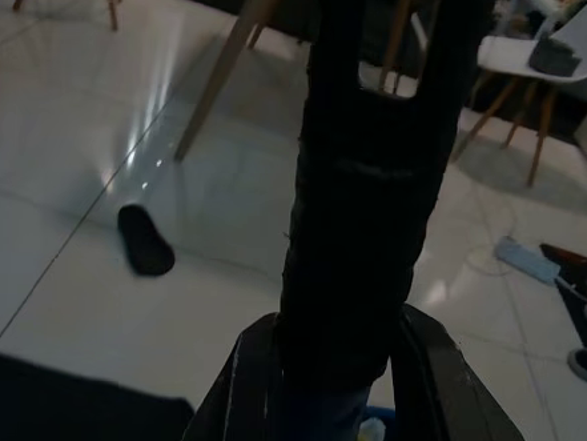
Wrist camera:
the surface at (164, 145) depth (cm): 135.7
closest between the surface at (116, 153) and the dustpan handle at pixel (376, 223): dustpan handle at pixel (376, 223)
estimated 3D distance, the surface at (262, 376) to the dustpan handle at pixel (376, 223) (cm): 3.0
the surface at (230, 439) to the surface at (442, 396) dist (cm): 3.1
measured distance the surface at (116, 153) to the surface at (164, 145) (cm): 12.9
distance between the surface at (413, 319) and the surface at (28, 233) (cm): 106.3
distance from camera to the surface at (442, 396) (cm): 7.7
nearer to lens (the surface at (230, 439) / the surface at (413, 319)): surface at (230, 439)
